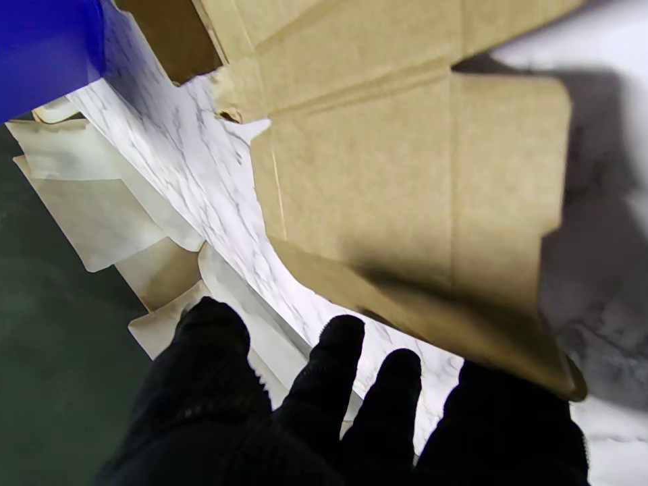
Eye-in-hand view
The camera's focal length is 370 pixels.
### How far away does the surface at x=28, y=66 sit from the point where this was shot? Roughly is fine.
0.29 meters

### How far away does the surface at x=500, y=234 sit from the point where this was shot? Roughly is fine.
0.10 meters

### How far away does the surface at x=94, y=115 sit from the point where this was shot? Roughly is fine.
0.54 meters

### How far away does the surface at x=631, y=434 sit from the point where this was shot? Roughly is fine.
0.13 meters

### How far away does the surface at x=578, y=421 sit from the point where this was shot? Roughly is fine.
0.15 meters

### How far away does the surface at x=572, y=414 sit from the point where this was shot? Roughly is fine.
0.15 meters

### What's the z-distance of the surface at x=142, y=254 from the camera? Roughly is fine.
0.74 meters

### how far away is the surface at x=28, y=66 from the surface at x=631, y=434
Roughly is fine.
0.42 meters

